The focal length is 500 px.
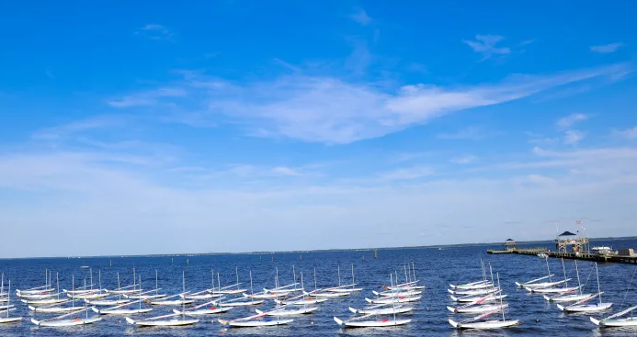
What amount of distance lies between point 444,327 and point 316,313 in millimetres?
21627

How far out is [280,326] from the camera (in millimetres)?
65925

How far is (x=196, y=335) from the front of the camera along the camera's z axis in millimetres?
61545

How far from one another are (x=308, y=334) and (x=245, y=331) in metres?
8.45

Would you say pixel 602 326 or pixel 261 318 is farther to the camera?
pixel 261 318

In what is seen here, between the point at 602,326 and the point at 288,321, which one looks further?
the point at 288,321

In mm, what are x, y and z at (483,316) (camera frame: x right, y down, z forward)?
(19931, 18003, 60579)

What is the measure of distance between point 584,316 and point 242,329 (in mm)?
44229

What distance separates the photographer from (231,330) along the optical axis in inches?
2520

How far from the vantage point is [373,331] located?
201ft

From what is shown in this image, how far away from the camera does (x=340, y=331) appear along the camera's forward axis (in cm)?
6174

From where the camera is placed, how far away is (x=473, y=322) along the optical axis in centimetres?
6087

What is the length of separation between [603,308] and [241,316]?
50.5 meters

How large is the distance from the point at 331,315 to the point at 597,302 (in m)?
39.2

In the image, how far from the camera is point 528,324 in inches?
2410

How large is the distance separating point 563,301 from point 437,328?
2778cm

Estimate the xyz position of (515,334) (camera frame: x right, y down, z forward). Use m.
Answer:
(21.80, 18.60, 55.84)

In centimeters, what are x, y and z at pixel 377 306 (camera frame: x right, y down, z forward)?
(887, 2108, 7533)

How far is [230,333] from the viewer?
61938mm

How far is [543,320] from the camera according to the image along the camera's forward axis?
207ft
